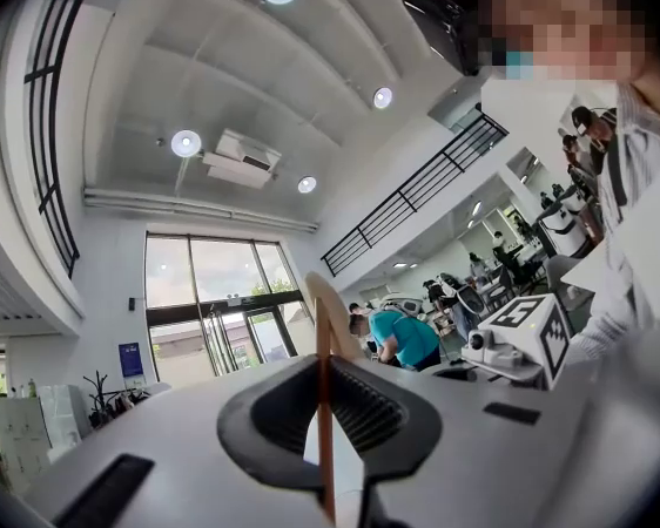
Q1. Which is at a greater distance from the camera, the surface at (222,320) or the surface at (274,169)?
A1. surface at (274,169)

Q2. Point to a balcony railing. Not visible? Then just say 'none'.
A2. (416,187)

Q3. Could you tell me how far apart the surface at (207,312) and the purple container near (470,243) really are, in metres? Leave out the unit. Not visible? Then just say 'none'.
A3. none

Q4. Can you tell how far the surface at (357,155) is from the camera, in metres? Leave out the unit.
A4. 5.12

